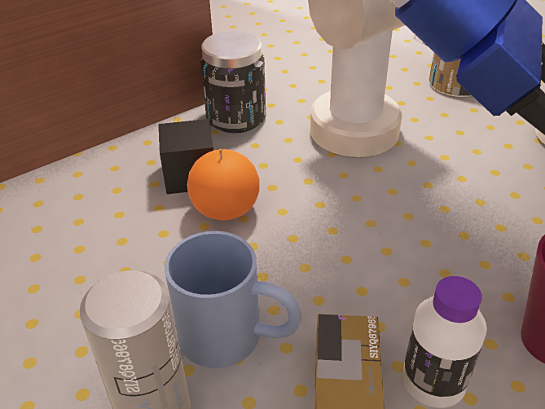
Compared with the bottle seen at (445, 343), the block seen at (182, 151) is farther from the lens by 20.7 cm.
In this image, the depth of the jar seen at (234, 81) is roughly 67.5 cm.
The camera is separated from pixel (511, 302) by 52.3 cm.
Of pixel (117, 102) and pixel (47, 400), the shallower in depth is pixel (47, 400).
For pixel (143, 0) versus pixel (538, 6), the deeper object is pixel (538, 6).
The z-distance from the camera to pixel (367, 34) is 58.7 cm.
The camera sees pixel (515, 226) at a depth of 59.7 cm.
